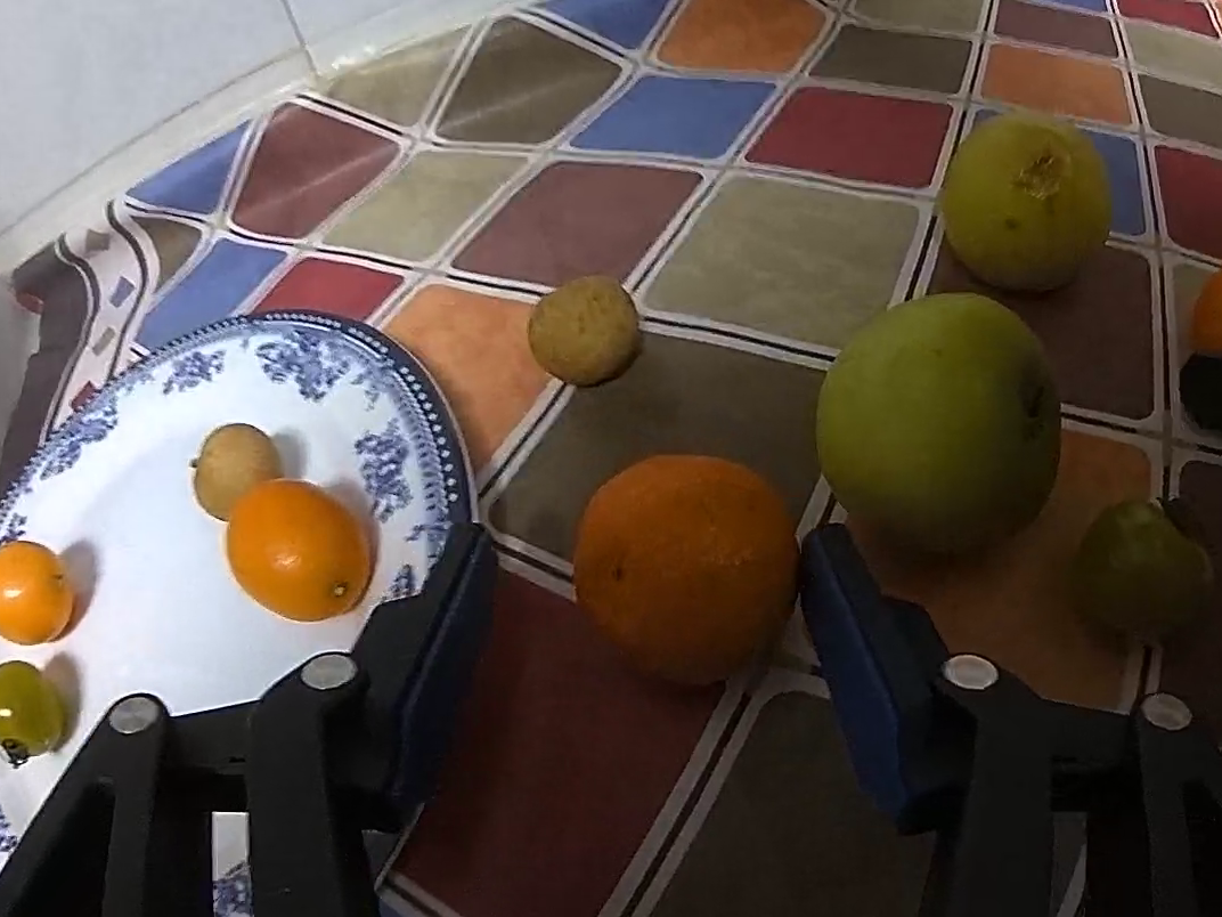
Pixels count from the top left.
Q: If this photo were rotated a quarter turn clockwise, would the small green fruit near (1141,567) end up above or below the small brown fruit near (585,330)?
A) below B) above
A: A) below
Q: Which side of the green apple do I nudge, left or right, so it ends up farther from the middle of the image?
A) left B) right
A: A) left
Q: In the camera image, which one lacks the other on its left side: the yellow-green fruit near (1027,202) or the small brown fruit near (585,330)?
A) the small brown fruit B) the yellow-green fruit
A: A) the small brown fruit
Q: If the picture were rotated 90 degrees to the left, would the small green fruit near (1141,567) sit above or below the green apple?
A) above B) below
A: A) above
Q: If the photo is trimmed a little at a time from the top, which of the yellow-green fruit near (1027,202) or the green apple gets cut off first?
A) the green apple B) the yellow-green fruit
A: B) the yellow-green fruit
